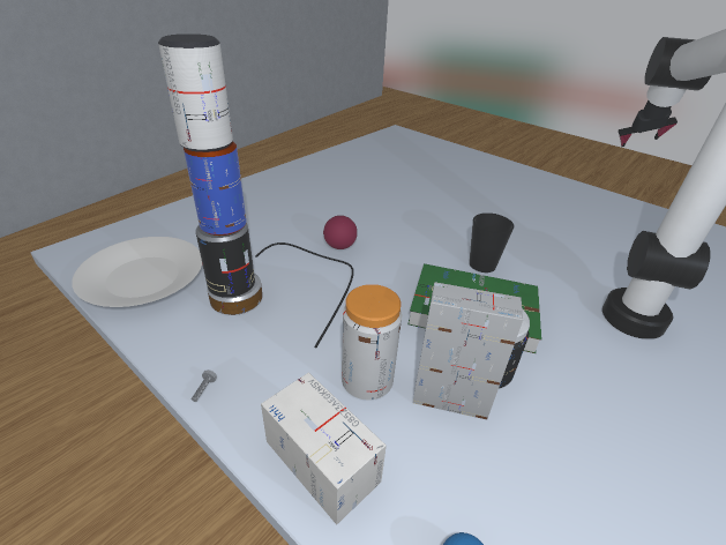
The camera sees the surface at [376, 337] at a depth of 0.497 m.
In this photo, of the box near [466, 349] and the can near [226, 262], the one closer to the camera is the box.
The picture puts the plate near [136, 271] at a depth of 0.763 m.
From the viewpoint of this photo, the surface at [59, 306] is 2.044 m away.
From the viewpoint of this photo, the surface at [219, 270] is 0.633 m away.
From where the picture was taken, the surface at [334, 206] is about 1.001 m away.
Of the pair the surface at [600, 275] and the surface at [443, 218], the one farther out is the surface at [443, 218].
